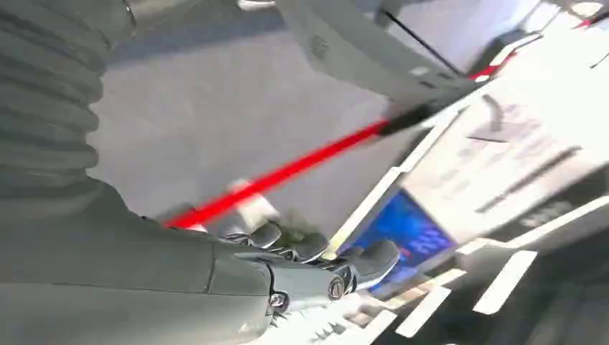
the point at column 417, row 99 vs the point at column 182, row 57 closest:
the point at column 417, row 99
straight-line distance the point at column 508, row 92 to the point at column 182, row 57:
4.8 m
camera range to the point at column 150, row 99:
1.5 m
